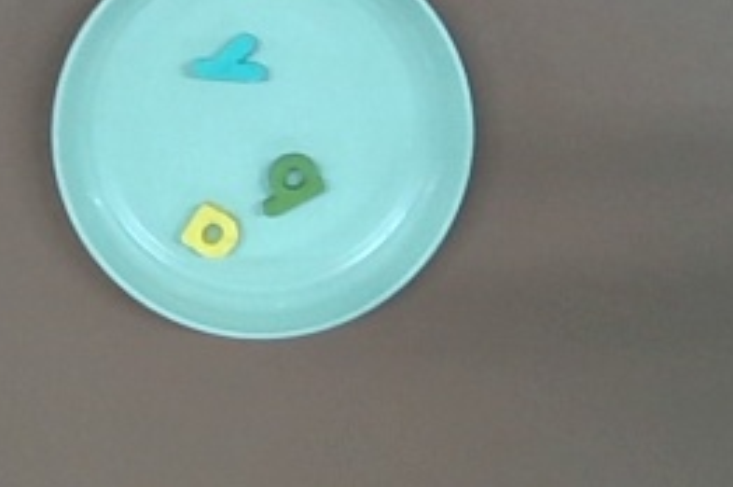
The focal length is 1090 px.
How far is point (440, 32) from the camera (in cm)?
49.9
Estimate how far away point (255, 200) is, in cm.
53.7
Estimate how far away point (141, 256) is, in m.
0.54
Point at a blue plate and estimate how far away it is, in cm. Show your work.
Pixel: (264, 102)
Endpoints: (54, 132), (471, 132)
Apparent size = 471 - 54 = 417 px
Physical size: about 19.7 cm
Distance = focal length * physical size / apparent size = 1090 * 19.7 / 417 = 51.5 cm
